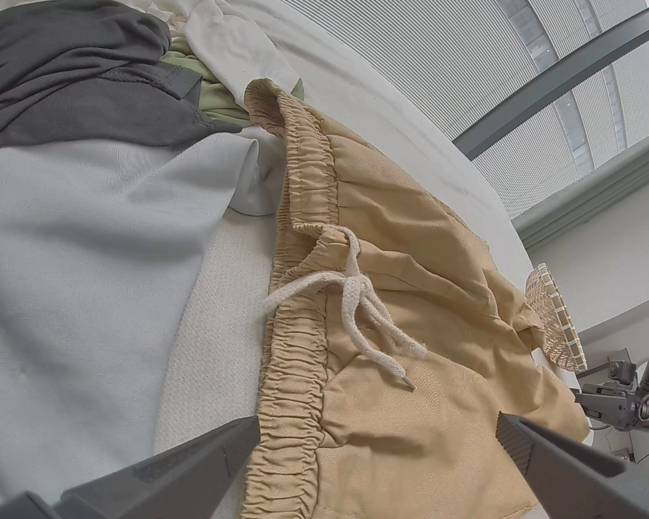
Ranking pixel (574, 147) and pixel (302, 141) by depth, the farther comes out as pixel (574, 147).
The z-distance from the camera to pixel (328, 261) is 14 centimeters.
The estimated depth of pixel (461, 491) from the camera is 11 centimeters.
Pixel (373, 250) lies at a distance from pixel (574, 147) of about 184 centimeters.
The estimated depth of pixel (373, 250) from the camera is 15 centimeters.
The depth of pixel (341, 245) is 14 centimeters.
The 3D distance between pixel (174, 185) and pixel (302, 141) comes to 7 centimeters.
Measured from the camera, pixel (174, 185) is 12 centimeters away.
